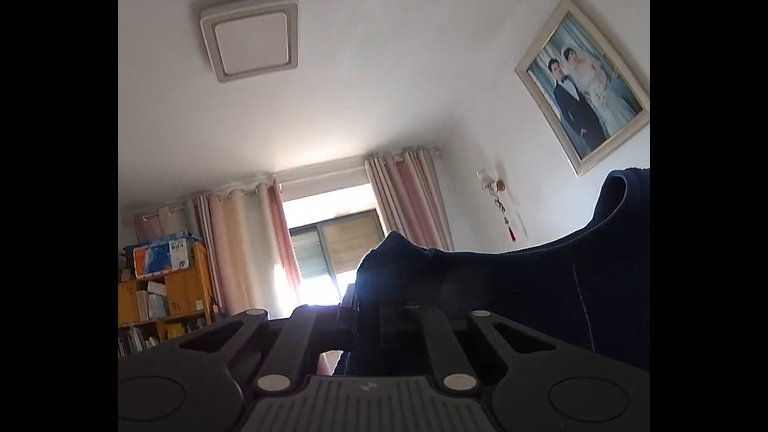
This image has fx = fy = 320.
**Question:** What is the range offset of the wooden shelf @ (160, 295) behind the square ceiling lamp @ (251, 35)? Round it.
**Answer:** 0.7 meters

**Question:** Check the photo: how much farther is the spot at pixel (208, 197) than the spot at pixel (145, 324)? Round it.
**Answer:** 0.7 meters

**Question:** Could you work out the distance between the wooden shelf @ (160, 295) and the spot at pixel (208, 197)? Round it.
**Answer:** 1.0 meters

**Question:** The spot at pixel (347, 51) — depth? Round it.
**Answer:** 1.7 meters

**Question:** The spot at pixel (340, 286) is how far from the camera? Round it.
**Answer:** 3.2 meters

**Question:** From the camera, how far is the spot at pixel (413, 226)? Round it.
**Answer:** 2.8 meters

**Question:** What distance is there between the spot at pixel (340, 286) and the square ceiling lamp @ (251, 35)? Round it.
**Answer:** 2.5 meters

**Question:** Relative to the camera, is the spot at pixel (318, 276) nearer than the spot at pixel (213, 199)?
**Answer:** No

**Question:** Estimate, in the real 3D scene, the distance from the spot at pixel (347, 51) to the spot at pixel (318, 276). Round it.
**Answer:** 2.3 meters

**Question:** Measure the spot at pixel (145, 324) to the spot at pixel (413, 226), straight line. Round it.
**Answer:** 2.4 meters

